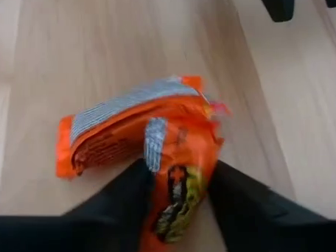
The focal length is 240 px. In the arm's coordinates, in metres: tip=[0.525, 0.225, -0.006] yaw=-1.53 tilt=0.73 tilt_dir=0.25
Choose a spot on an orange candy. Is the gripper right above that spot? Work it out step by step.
Orange candy: pixel (176, 175)
Where the gripper would land: (178, 165)
Offset right in the image ≈ 0.002 m
Offset up in the image ≈ -0.009 m
Image right, in the arm's axes = (cos(yaw), sin(yaw)) = (cos(-1.53), sin(-1.53)) = (0.041, -0.999)
Image up, in the arm's axes = (-sin(yaw), cos(yaw)) = (0.999, 0.041)
Move = offset right × image right + offset up × image up = 0.002 × (0.041, -0.999) + (-0.009) × (0.999, 0.041) = (-0.009, -0.002) m
Goal = tip + move = (0.525, 0.225) + (-0.009, -0.002) = (0.516, 0.223) m
Distance to move = √((-0.009)² + (-0.002)²) = 0.009 m
Lined up (within 0.02 m)? 0.009 < 0.02, so yes
